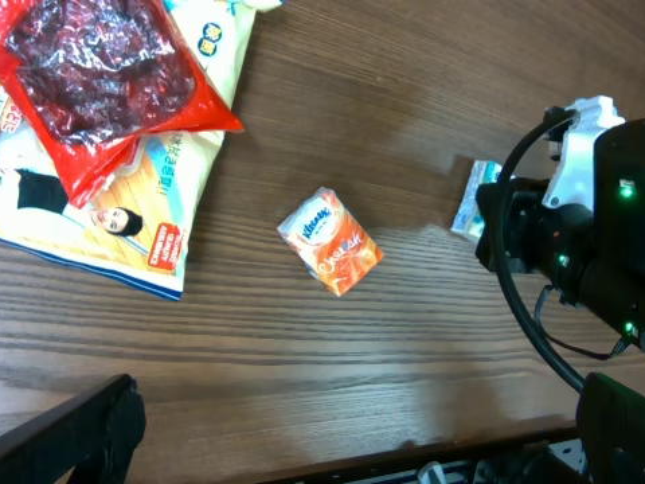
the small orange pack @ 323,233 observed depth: 33cm
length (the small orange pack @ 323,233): 7cm
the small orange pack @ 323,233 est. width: 5cm
